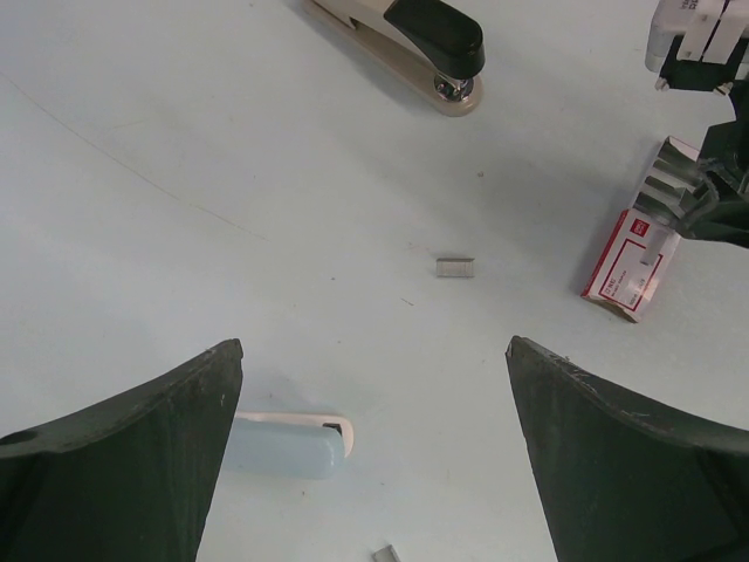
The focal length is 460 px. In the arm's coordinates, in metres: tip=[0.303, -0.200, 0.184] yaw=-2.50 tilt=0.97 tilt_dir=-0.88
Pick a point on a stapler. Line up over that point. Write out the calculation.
Stapler: at (435, 33)
Going straight down, the gripper lands at: (394, 330)
Offset right in the picture ≈ 0.030 m
Offset up in the picture ≈ 0.180 m
Picture right, in the arm's axes = (cos(yaw), sin(yaw)) = (cos(-2.50), sin(-2.50)) = (-0.801, -0.598)
Picture up, in the arm's axes = (-sin(yaw), cos(yaw)) = (0.598, -0.801)
Move = offset right · picture right + offset up · picture up = 0.030 · (-0.801, -0.598) + 0.180 · (0.598, -0.801) = (0.084, -0.162) m
New position = tip + move = (0.303, -0.200) + (0.084, -0.162) = (0.387, -0.362) m
Distance to move = √(0.084² + (-0.162)²) = 0.182 m
Already lined up (within 0.02 m)? 0.182 ≥ 0.02, so no
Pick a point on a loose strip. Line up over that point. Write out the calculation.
Loose strip: at (455, 267)
Going straight down, the gripper lands at: (394, 330)
Offset right in the picture ≈ 0.044 m
Offset up in the picture ≈ 0.043 m
Picture right, in the arm's axes = (cos(yaw), sin(yaw)) = (cos(-2.50), sin(-2.50)) = (-0.801, -0.598)
Picture up, in the arm's axes = (-sin(yaw), cos(yaw)) = (0.598, -0.801)
Move = offset right · picture right + offset up · picture up = 0.044 · (-0.801, -0.598) + 0.043 · (0.598, -0.801) = (-0.010, -0.061) m
New position = tip + move = (0.303, -0.200) + (-0.010, -0.061) = (0.293, -0.261) m
Distance to move = √((-0.010)² + (-0.061)²) = 0.062 m
Already lined up (within 0.02 m)? 0.062 ≥ 0.02, so no
